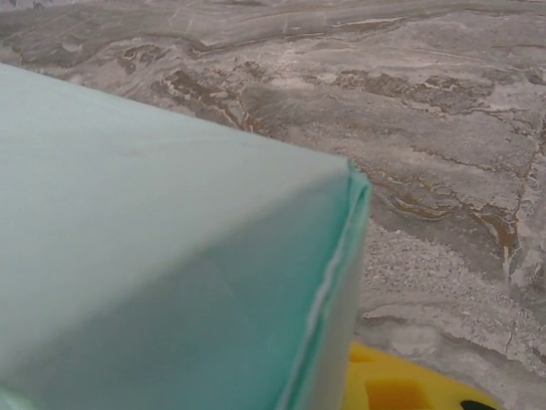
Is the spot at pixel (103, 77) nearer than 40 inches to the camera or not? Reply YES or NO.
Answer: YES
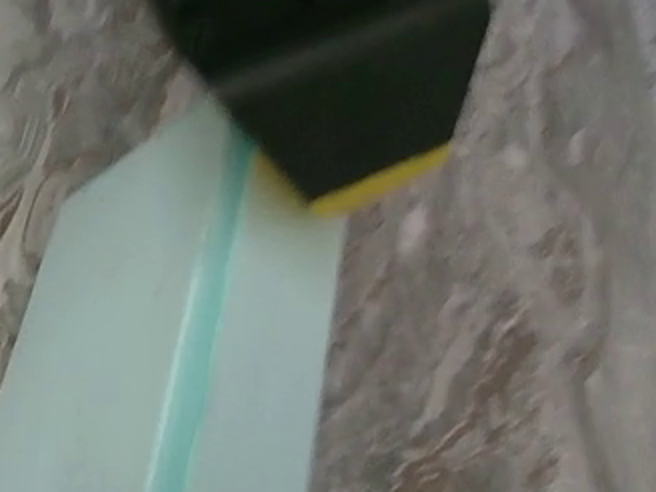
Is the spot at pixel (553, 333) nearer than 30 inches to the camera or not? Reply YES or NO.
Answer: YES
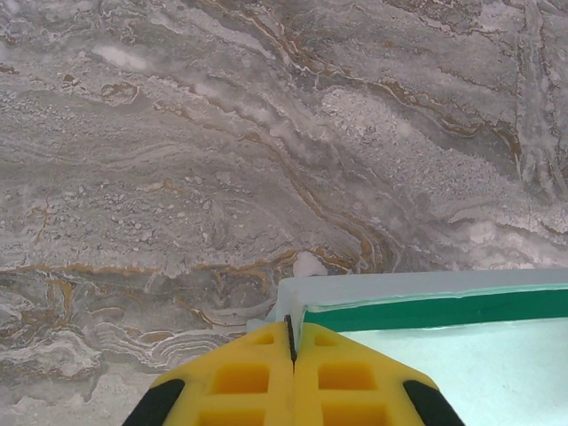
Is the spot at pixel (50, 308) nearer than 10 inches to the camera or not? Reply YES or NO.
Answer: YES
